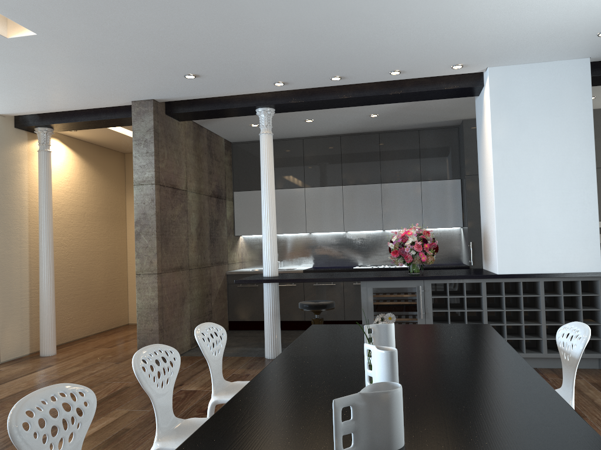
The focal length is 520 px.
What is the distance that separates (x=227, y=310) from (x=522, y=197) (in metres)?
4.67

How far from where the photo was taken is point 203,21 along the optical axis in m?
3.90

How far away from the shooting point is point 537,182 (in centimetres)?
506

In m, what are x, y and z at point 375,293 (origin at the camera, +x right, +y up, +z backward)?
(0.77, -0.71, -5.39)

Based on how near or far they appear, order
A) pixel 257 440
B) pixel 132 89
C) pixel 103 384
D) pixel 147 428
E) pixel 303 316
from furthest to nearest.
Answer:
pixel 303 316 → pixel 132 89 → pixel 103 384 → pixel 147 428 → pixel 257 440

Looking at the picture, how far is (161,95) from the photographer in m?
5.76

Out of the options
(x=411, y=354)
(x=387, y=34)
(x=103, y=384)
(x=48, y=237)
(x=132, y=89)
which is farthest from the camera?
(x=48, y=237)

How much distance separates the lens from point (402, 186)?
795 cm

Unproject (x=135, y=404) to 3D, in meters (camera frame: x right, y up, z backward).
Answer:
(-1.39, -1.51, -4.39)

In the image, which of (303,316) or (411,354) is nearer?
(411,354)

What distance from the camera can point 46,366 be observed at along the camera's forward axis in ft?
19.5

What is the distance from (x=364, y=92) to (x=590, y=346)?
3504 mm

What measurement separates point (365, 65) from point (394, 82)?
2.48 feet

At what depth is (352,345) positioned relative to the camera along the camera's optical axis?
2884mm

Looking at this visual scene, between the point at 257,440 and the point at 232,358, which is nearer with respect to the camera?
the point at 257,440

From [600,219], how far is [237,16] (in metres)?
5.70

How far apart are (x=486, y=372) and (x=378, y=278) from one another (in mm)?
3110

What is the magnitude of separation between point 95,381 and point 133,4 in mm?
3589

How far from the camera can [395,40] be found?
4.40m

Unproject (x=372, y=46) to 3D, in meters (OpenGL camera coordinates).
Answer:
(0.63, 1.55, -4.52)

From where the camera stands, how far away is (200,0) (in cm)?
356

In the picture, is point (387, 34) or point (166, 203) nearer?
point (387, 34)

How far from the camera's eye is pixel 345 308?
7.65 meters
